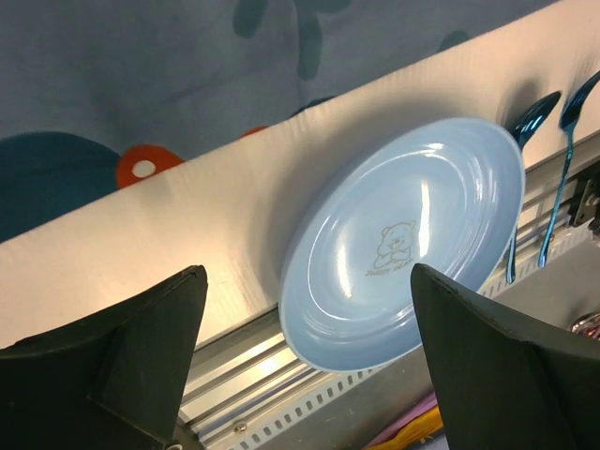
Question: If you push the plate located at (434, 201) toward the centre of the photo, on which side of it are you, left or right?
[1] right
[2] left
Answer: [1] right

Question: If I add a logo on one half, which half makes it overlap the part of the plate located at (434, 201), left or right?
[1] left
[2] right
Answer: [2] right

